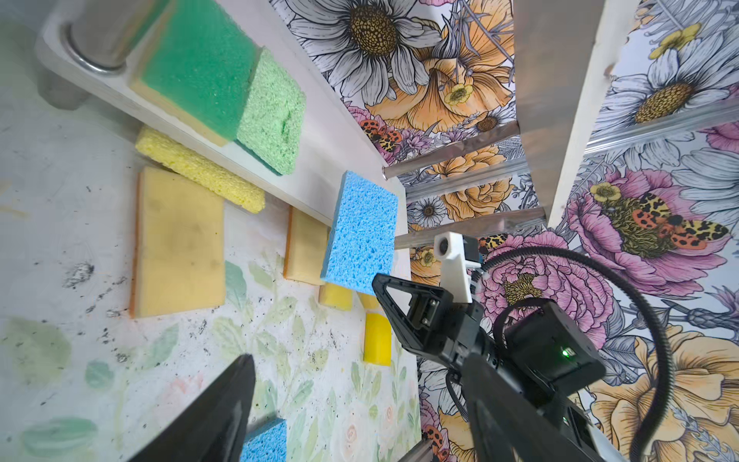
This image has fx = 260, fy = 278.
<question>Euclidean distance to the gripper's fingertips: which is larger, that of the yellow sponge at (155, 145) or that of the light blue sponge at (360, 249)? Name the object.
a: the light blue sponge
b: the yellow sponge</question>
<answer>b</answer>
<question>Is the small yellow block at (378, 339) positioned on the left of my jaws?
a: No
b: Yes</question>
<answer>a</answer>
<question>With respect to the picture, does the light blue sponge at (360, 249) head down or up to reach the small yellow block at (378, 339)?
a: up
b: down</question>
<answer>b</answer>
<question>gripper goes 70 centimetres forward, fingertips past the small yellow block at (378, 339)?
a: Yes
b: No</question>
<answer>a</answer>
